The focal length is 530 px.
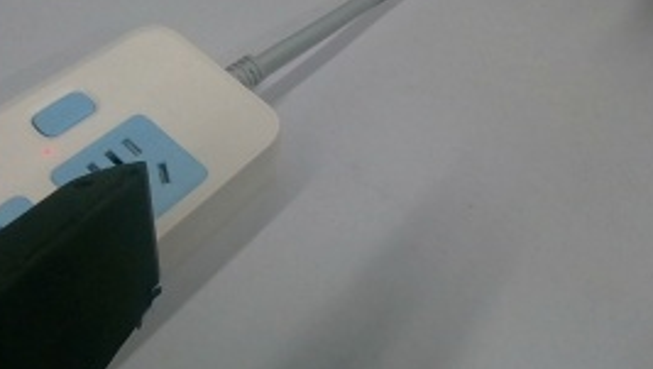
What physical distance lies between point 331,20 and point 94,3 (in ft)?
0.350

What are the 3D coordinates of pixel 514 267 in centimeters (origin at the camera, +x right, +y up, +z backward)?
(7.3, -3.2, -20.2)

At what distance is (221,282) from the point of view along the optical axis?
0.187 metres

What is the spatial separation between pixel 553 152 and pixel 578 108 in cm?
3.3

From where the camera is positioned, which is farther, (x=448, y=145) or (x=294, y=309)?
(x=448, y=145)

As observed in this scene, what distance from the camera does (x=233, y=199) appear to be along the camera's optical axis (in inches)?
7.27

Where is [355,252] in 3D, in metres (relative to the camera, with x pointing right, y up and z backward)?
(0.011, -0.025, -0.198)

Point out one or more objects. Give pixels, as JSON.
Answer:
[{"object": "strip", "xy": [67, 174]}]

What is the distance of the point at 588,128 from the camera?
240 mm

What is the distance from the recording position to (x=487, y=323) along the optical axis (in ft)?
0.625

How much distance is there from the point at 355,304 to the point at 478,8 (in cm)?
17.2

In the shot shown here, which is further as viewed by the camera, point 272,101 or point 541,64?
point 541,64

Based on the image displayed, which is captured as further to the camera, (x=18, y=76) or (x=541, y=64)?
(x=541, y=64)

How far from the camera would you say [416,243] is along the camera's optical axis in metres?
0.203

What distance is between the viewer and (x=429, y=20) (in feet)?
0.857

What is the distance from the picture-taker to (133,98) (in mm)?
183

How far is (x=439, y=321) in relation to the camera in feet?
0.620

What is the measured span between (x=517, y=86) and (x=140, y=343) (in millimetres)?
193
